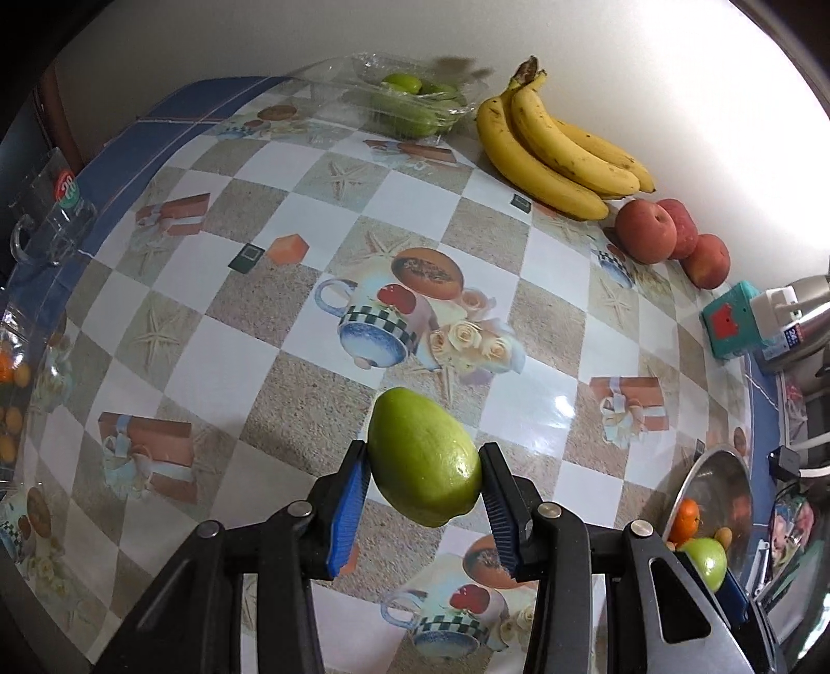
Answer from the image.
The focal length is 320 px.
[INFO] estimated width of the green mango at (423, 459): 47 mm
[INFO] the green mango at (423, 459) camera range: 96 mm
[INFO] the worktop at (249, 332) z distance from camera: 183 mm
